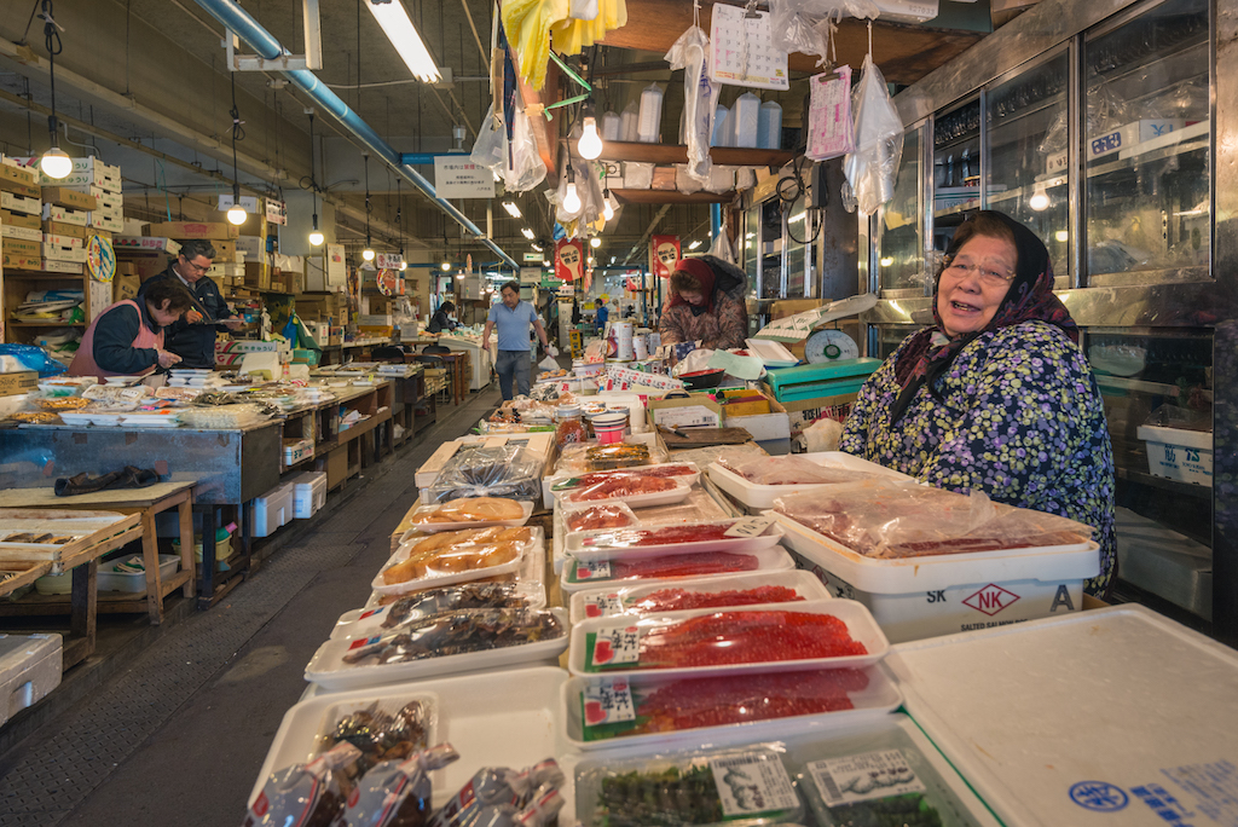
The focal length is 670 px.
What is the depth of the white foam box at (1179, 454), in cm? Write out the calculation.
Opposite edges: (1138, 437), (1212, 437)
Real size ≈ 27.6 cm
Apparent size = 1212 - 1138 = 74 px
Depth = focal length × real size / apparent size = 670 × 27.6 / 74 = 249.9 cm
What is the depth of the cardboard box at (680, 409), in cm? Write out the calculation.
Opposite edges: (648, 411), (721, 409)
Real size ≈ 32.2 cm
Apparent size = √((721 - 648)² + (411 - 409)²) = 73 px
Depth = focal length × real size / apparent size = 670 × 32.2 / 73 = 295.5 cm
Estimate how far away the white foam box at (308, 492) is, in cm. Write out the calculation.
Opposite edges: (308, 471), (308, 518)
Real size ≈ 35.4 cm
Apparent size = 518 - 471 = 47 px
Depth = focal length × real size / apparent size = 670 × 35.4 / 47 = 504.6 cm
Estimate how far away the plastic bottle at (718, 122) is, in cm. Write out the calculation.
Opposite edges: (720, 104), (720, 147)
Real size ≈ 33.0 cm
Apparent size = 147 - 104 = 43 px
Depth = focal length × real size / apparent size = 670 × 33.0 / 43 = 514.2 cm
